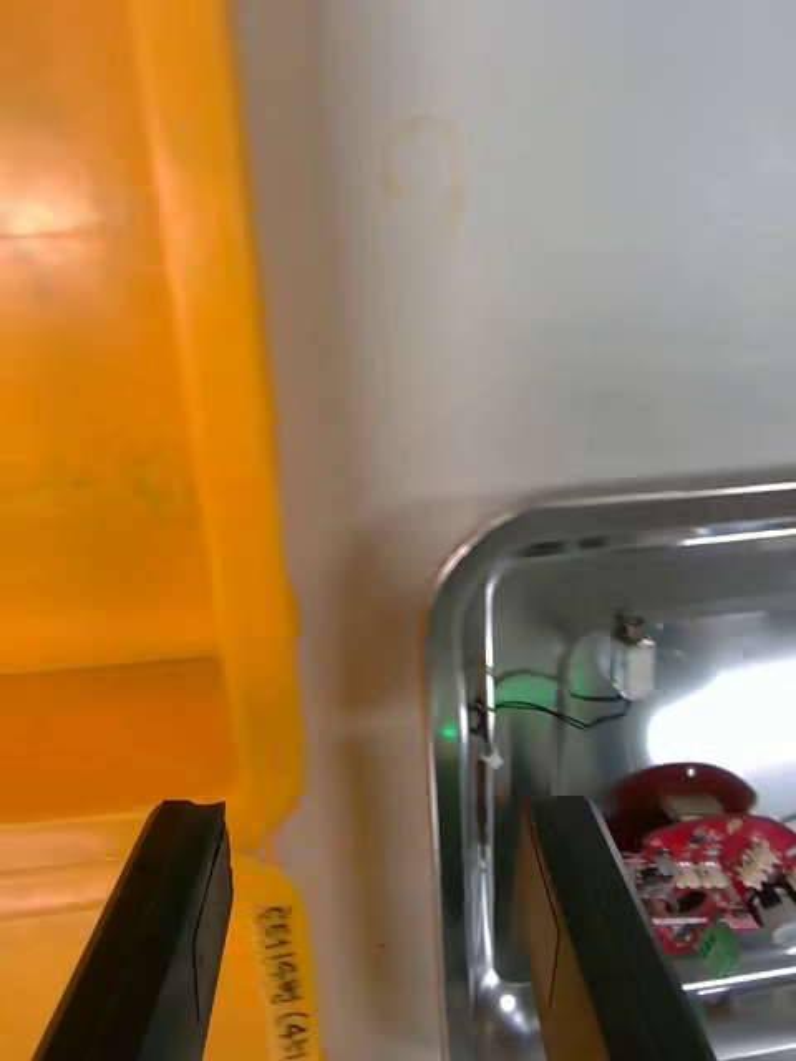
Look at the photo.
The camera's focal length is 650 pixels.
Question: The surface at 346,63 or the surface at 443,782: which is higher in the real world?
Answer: The surface at 443,782

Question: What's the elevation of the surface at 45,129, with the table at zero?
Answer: Around 0.0 inches

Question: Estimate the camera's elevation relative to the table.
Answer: Around 7.9 inches

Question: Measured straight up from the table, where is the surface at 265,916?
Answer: Around 2.7 inches

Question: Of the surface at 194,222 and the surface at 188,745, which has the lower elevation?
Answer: The surface at 188,745

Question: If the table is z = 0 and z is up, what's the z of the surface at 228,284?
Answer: Around 2.6 inches

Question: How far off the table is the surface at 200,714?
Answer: Around 1.2 inches

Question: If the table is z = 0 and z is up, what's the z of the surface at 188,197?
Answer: Around 2.7 inches

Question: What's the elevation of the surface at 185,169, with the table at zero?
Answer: Around 2.7 inches

